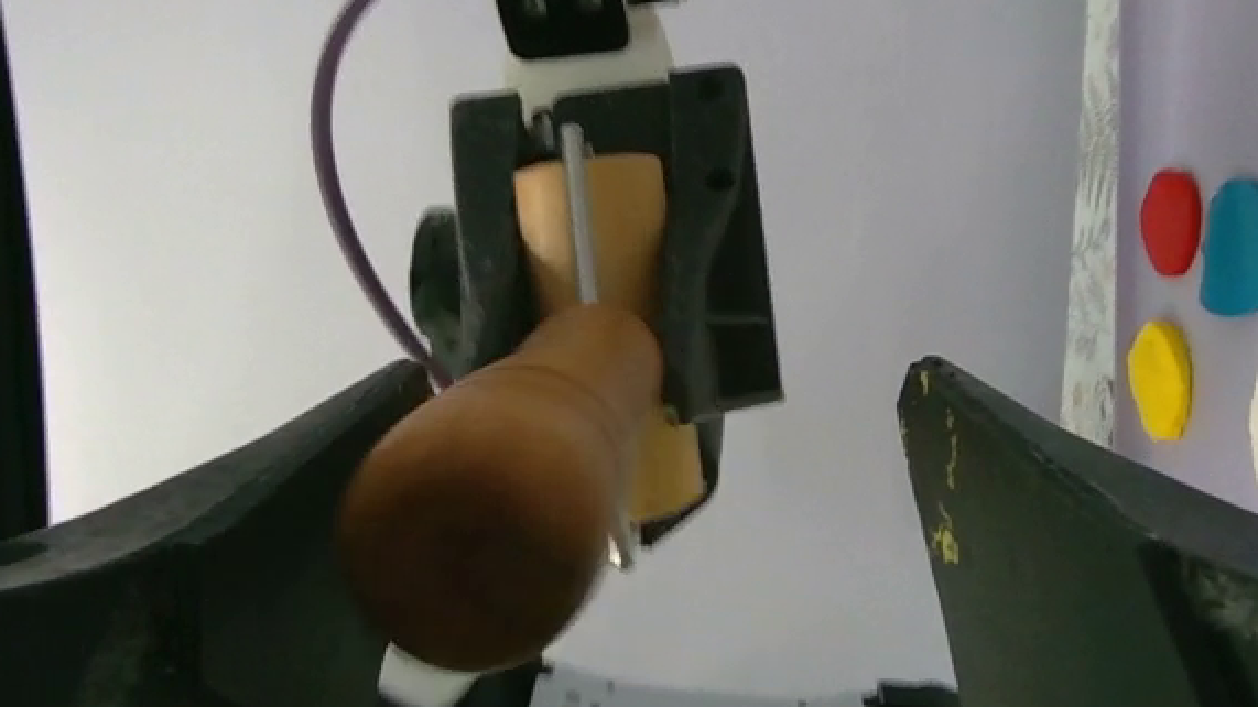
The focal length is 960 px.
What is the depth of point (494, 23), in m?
0.806
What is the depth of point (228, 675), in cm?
8.2
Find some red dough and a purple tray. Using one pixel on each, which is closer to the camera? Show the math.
Red dough: pixel (1173, 201), depth ≈ 48.7 cm
Purple tray: pixel (1243, 36), depth ≈ 42.6 cm
Depths: 42.6 < 48.7
Closer: purple tray
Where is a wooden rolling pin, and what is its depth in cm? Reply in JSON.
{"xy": [490, 490], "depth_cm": 9.7}
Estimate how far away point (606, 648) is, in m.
0.872
